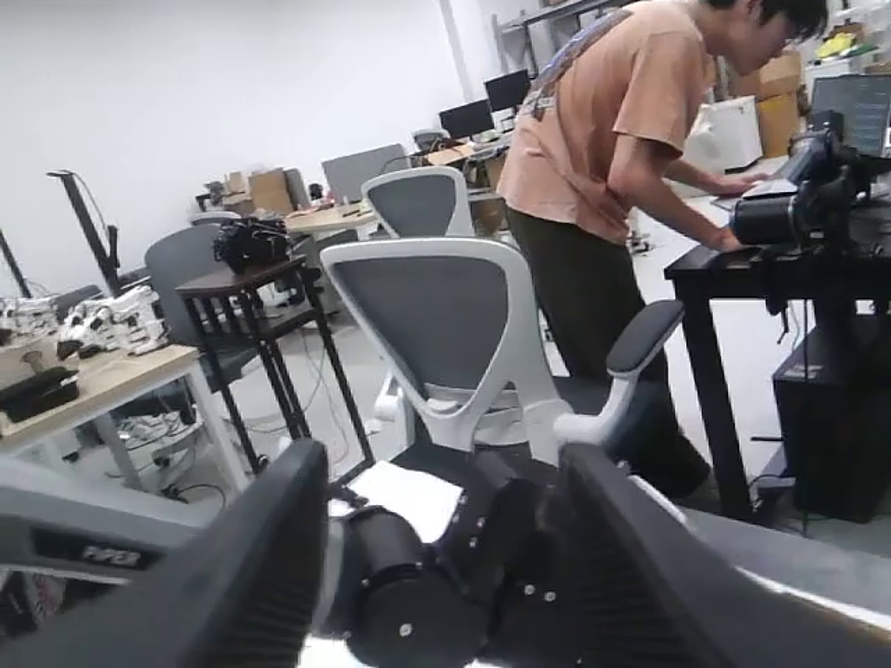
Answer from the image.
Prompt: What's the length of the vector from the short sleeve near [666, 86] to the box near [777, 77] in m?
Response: 5.41 metres

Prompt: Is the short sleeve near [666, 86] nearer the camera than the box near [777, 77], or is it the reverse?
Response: the short sleeve

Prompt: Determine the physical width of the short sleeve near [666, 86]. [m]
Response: 0.15 metres

